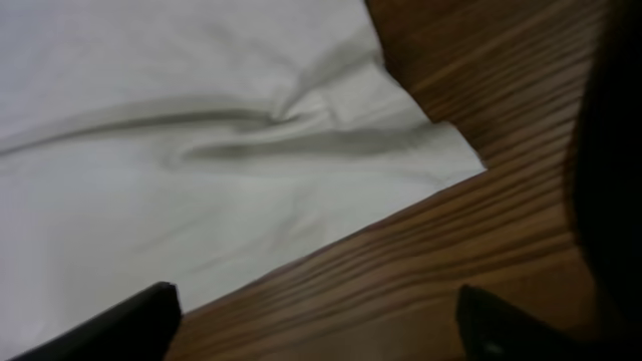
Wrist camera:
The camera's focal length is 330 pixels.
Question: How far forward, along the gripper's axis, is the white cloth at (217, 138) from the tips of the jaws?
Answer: about 12.8 centimetres

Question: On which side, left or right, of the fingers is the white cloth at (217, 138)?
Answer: left

